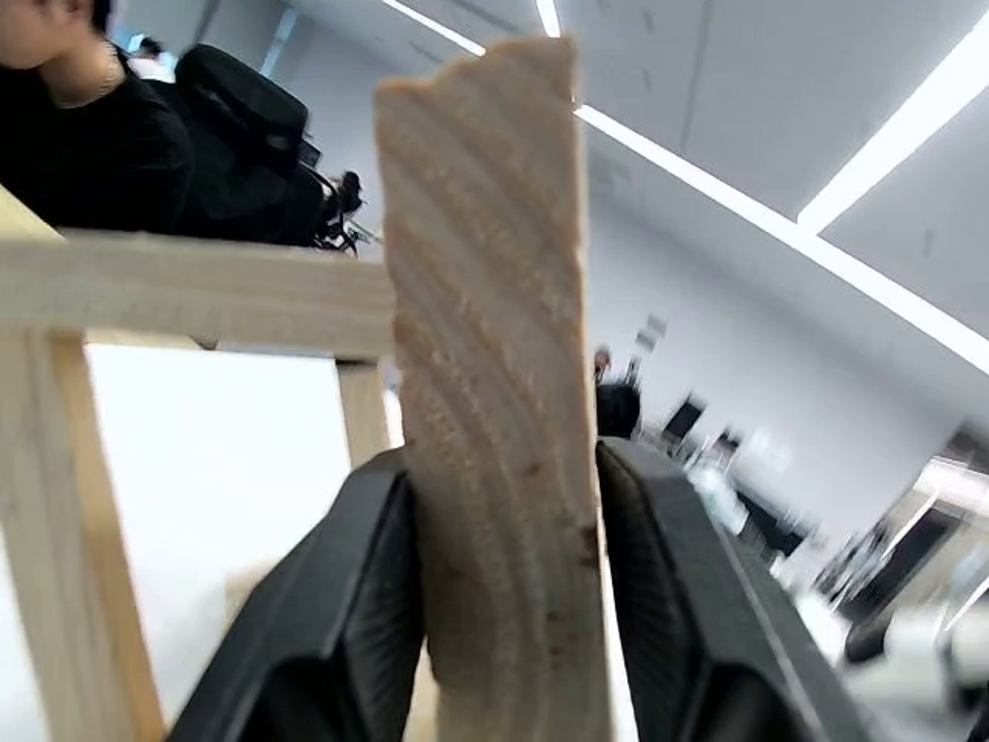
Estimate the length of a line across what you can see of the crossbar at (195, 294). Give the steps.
True size ≈ 2.1 cm
Edges: (192, 336), (201, 242)
Size in pixels = √((201 − 192)² + (336 − 242)²) = 94 px
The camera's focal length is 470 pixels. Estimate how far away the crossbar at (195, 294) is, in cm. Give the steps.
Depth = focal length × true size / size in pixels = 470 × 2.1 / 94 = 10.5 cm
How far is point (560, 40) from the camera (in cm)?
7.2
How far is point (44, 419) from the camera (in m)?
0.110
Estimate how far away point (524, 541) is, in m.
0.075
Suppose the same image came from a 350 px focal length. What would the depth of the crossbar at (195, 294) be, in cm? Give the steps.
Depth = focal length × true size / size in pixels = 350 × 2.1 / 94 = 7.8 cm
